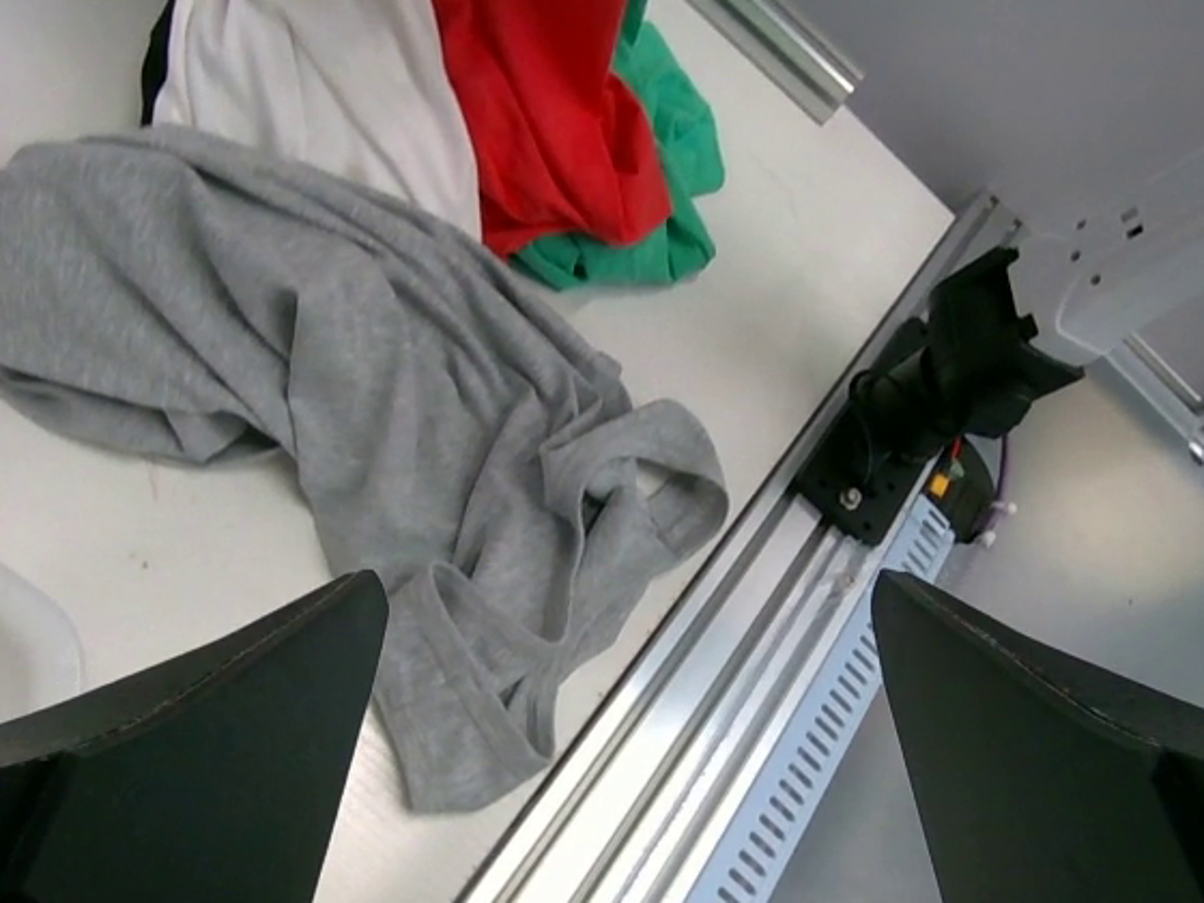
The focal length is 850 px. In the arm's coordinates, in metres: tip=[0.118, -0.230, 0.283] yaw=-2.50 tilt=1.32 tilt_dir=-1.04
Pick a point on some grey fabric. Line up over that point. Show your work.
Grey fabric: pixel (188, 295)
Where the gripper would land: (395, 750)
Offset right in the image ~ -0.116 m
Offset up in the image ~ 0.174 m
Image right, in the arm's axes = (cos(yaw), sin(yaw)) = (cos(-2.50), sin(-2.50)) = (-0.801, -0.598)
Image up, in the arm's axes = (-sin(yaw), cos(yaw)) = (0.598, -0.801)
Move = offset right * image right + offset up * image up = -0.116 * (-0.801, -0.598) + 0.174 * (0.598, -0.801) = (0.197, -0.070) m
Target = tip + move = (0.118, -0.230) + (0.197, -0.070) = (0.315, -0.300) m
Distance to move = sqrt(0.197**2 + (-0.070)**2) = 0.209 m
Lined up to begin with (within 0.02 m)? 0.209 >= 0.02, so no
